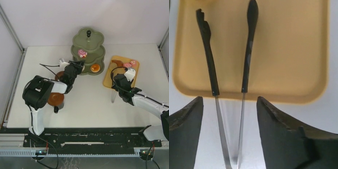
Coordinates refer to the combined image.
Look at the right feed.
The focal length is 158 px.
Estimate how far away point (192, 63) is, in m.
0.253
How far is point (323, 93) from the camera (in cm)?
20.4
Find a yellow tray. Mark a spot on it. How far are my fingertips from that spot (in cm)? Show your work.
Where the fingertips would meet: at (229, 99), depth ~ 14.9 cm
Yellow tray: at (294, 49), depth ~ 22.0 cm
Ahead = object depth - fingertip depth = 22.0 - 14.9 = 7.1 cm
Right of the fingertips ~ 8.9 cm
Down from the fingertips ~ -6.2 cm
Total distance = sqrt(ahead**2 + right**2 + down**2) = sqrt(7.1**2 + 8.9**2 + (-6.2)**2) = 13.0 cm
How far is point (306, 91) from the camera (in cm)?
21.1
